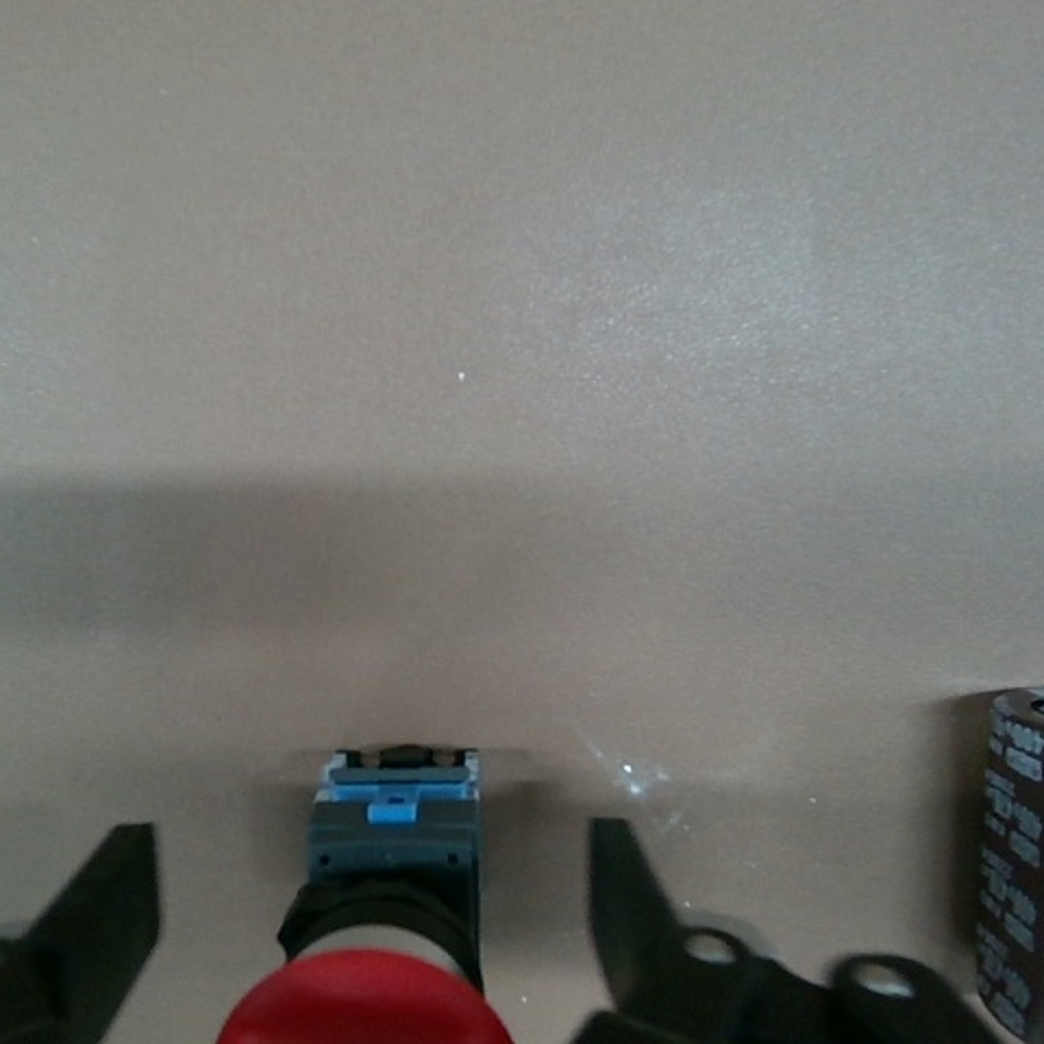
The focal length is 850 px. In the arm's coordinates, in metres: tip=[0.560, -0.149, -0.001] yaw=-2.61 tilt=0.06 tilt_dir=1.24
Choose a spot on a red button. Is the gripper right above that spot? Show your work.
Red button: pixel (381, 966)
Going straight down, the gripper lands at: (385, 805)
Error right in the picture ~ 0.008 m
Error up in the picture ~ 0.013 m (measured parallel to the ground, though from here the point appears below the landing spot)
Picture right, in the arm's axes = (cos(yaw), sin(yaw)) = (cos(-2.61), sin(-2.61)) = (-0.862, -0.507)
Picture up, in the arm's axes = (-sin(yaw), cos(yaw)) = (0.507, -0.862)
Move = error right * picture right + error up * picture up = 0.008 * (-0.862, -0.507) + 0.013 * (0.507, -0.862) = (0.000, -0.015) m
New position = tip + move = (0.560, -0.149) + (0.000, -0.015) = (0.560, -0.164) m
Distance to move = sqrt(0.000**2 + (-0.015)**2) = 0.015 m
Lined up (within 0.02 m)? 0.015 < 0.02, so yes
